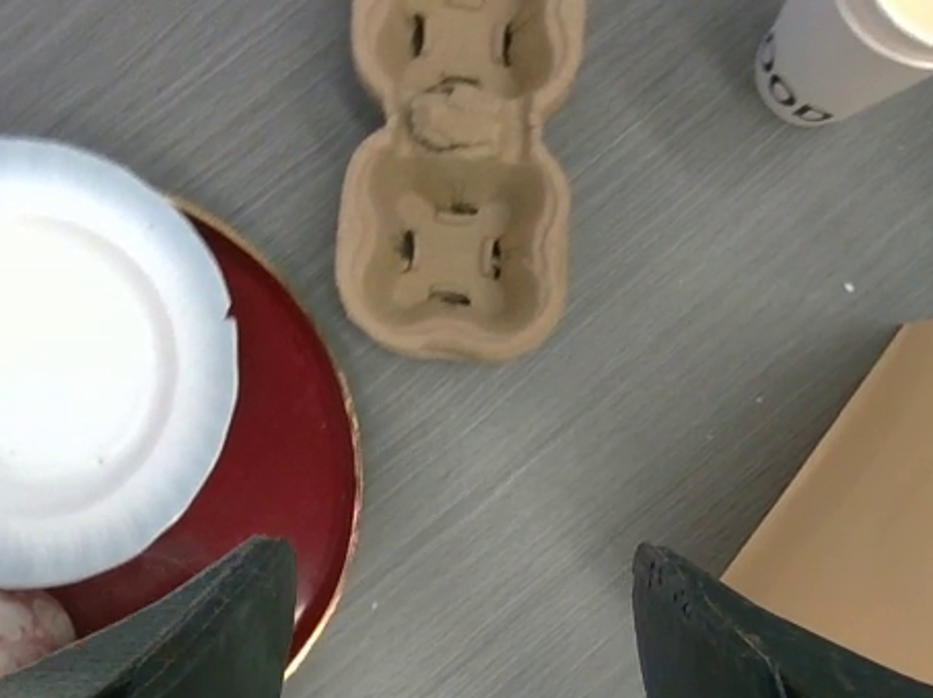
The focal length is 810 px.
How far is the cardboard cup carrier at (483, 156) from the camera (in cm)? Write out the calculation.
True size ≈ 9.0 cm
Edges: (356, 149), (555, 161)
Size in the image = √((555 − 356)² + (161 − 149)²) = 199 px
Distance = focal length × true size / size in the image = 810 × 9.0 / 199 = 36.6 cm
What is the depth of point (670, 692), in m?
0.120
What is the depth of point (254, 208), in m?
0.421
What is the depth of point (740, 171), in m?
0.438
